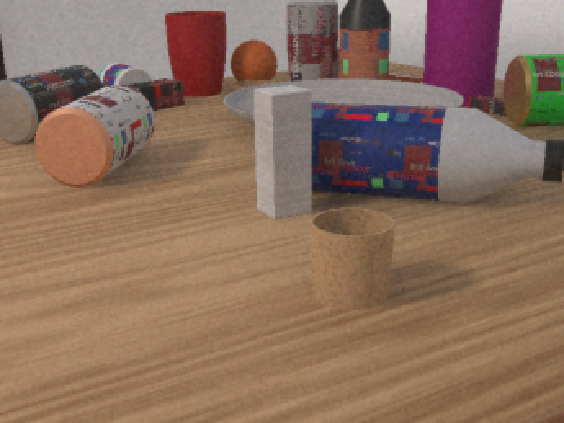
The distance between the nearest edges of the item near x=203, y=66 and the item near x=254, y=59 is 1.4 cm.
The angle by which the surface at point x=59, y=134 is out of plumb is 0°.
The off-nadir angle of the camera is 71°.
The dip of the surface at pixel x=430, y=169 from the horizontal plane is 86°.
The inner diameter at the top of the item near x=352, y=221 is 4.1 cm.
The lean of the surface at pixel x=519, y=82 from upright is 1°.
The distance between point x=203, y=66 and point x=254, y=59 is 7.8 cm.
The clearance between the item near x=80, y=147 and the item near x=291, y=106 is 13.1 cm.
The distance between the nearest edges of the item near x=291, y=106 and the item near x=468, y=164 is 0.5 cm.
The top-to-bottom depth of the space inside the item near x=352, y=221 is 4.0 cm.
